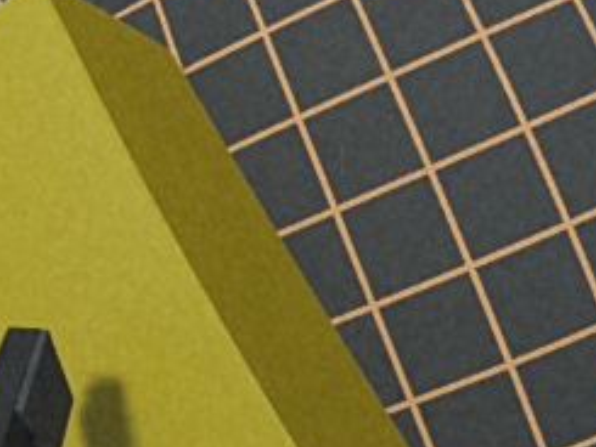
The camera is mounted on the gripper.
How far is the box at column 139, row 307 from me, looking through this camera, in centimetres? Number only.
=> 11.9
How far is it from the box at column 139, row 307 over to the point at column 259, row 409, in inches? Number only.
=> 1.0
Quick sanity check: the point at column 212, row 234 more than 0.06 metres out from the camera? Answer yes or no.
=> yes
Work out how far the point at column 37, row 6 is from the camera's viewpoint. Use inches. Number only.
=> 5.0
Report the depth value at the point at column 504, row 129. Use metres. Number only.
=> 0.162
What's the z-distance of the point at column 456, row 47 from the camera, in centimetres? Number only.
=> 16.6
